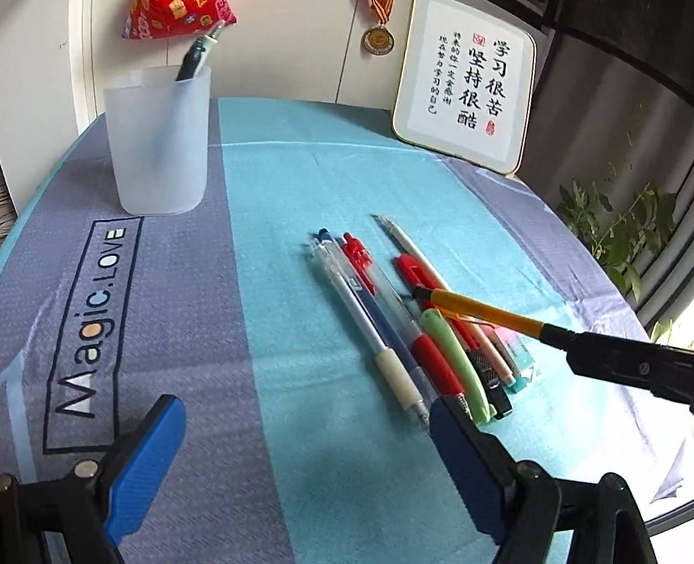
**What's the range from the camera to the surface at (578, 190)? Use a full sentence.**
The camera is separated from the surface at (578, 190) by 0.511 meters.

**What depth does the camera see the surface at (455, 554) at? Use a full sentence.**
From the look of it, the surface at (455, 554) is 0.102 meters from the camera.

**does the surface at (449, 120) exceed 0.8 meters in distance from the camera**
No.

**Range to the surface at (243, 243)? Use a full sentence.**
The camera sees the surface at (243, 243) at a depth of 0.203 meters.

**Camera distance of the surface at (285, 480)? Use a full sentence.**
Relative to the camera, the surface at (285, 480) sits at a depth of 0.113 meters.

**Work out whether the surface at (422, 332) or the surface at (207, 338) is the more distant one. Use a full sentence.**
Depth comparison of the surface at (422, 332) and the surface at (207, 338): the farther is the surface at (422, 332).

